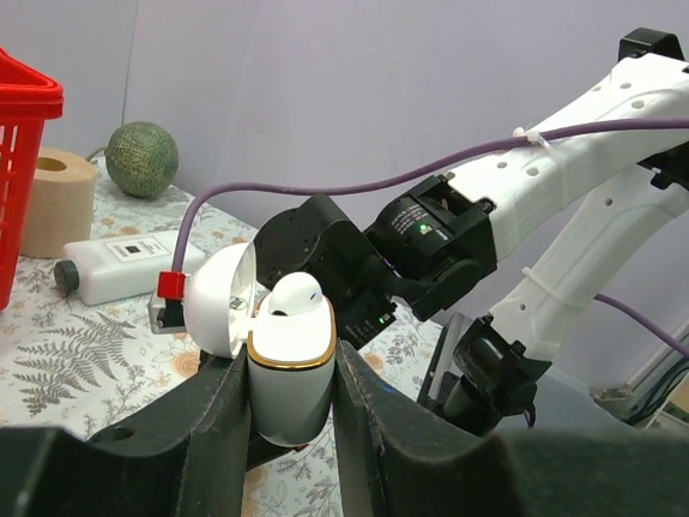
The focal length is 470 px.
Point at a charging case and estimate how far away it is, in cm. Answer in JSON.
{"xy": [290, 348], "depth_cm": 11.7}
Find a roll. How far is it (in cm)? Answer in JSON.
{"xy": [61, 200], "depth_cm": 55.0}
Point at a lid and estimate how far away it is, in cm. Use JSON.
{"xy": [218, 300], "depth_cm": 11.0}
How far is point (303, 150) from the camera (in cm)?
81.2
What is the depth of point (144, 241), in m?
0.605
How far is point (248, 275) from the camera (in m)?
0.143
